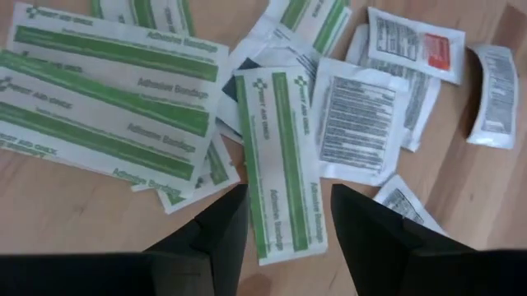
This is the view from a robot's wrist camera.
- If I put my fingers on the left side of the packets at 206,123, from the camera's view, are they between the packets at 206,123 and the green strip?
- No
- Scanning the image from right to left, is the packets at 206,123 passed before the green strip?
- No
